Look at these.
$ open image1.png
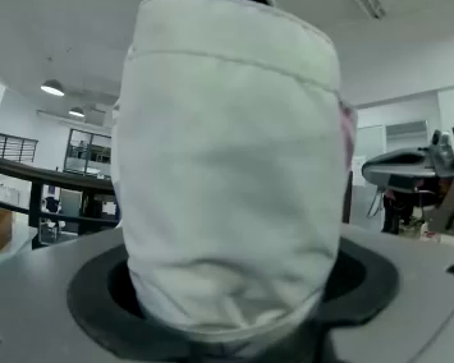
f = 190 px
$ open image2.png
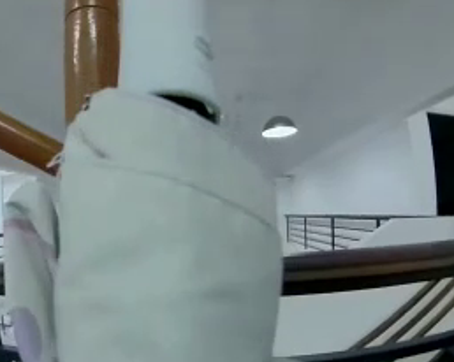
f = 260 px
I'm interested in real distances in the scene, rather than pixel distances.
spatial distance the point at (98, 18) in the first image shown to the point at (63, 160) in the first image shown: 569 cm
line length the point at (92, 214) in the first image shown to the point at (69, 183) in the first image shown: 829 cm
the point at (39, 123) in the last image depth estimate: 436 cm
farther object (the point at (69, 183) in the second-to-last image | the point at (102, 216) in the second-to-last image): The point at (102, 216) in the second-to-last image
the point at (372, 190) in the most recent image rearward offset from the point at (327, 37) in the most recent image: 68 cm
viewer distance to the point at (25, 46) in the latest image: 274 cm
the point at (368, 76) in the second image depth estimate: 355 cm
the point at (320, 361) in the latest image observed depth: 50 cm
